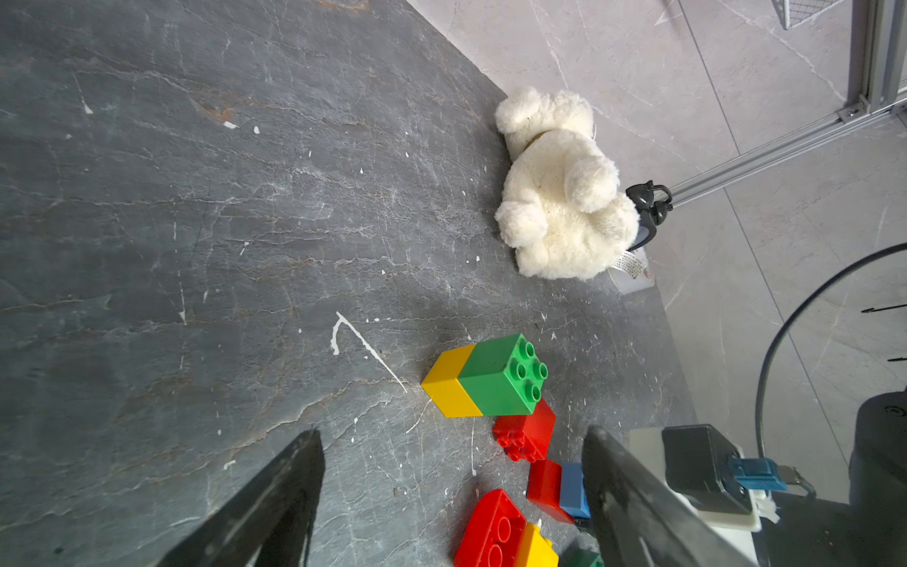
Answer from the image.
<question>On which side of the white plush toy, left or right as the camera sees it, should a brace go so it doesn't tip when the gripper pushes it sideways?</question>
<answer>right</answer>
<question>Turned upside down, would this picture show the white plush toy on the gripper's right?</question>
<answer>no</answer>
